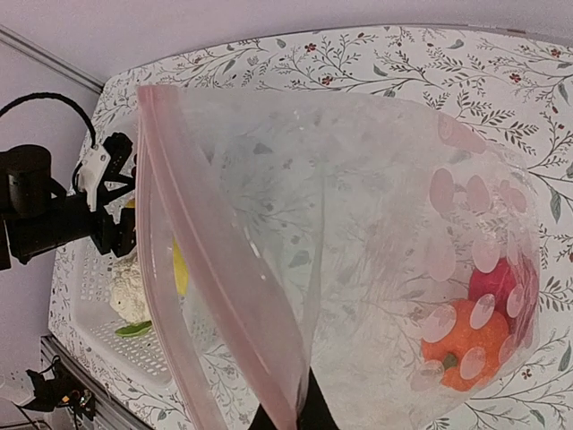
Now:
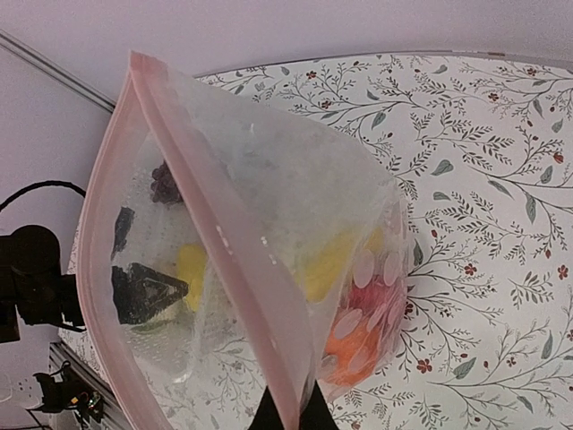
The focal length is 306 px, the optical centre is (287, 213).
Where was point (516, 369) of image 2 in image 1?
[531, 382]
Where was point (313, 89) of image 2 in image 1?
[313, 63]
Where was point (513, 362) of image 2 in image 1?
[528, 374]
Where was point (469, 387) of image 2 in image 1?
[481, 400]
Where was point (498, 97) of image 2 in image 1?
[520, 78]
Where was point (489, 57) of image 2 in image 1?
[509, 34]
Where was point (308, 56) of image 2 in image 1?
[306, 28]
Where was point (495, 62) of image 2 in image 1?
[516, 39]
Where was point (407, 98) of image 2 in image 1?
[420, 74]
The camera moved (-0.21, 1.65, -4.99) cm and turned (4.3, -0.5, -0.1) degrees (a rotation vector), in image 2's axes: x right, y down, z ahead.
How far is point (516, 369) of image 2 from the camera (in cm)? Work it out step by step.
Same point in image 1: (531, 382)
Lens distortion: too large to triangulate
Estimated depth ≈ 25.5 cm
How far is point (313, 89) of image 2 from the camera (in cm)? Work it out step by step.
Same point in image 1: (313, 63)
Lens distortion: too large to triangulate
Estimated depth ≈ 47.6 cm
